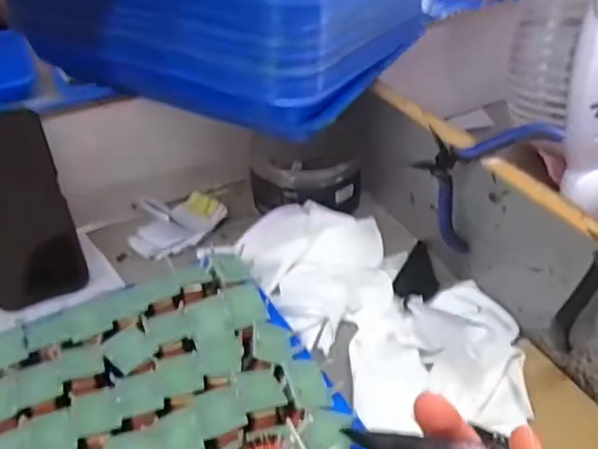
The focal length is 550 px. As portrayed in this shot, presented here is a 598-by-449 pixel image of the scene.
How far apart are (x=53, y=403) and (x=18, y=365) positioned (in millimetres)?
43

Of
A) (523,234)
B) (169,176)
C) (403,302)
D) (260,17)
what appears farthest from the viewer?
(169,176)

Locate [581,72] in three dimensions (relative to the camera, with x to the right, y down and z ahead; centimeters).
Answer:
(23.6, -12.7, 46.4)

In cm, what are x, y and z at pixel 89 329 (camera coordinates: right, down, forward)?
(-15.8, 7.9, 41.2)

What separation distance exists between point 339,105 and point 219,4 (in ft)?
0.44

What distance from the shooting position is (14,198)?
471mm

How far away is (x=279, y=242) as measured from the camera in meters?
0.50

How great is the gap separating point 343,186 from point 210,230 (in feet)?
0.46

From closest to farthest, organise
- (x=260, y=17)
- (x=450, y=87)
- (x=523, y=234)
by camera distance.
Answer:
(x=260, y=17)
(x=523, y=234)
(x=450, y=87)

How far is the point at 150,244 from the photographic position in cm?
52.6

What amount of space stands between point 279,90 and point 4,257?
0.917 ft

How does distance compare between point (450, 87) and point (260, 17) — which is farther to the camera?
point (450, 87)

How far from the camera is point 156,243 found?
530mm

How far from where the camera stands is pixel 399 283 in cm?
46.6

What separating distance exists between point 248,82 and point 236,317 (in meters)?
0.17

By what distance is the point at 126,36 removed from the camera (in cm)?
42.5

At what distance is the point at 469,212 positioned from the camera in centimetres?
44.8

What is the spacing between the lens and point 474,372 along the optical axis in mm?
380

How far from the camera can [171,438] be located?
327mm

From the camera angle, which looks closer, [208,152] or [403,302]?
[403,302]

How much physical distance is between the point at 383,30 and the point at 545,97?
177mm

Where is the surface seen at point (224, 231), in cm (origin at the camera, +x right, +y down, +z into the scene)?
(-7.5, 0.7, 55.3)

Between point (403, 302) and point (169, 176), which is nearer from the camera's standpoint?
point (403, 302)
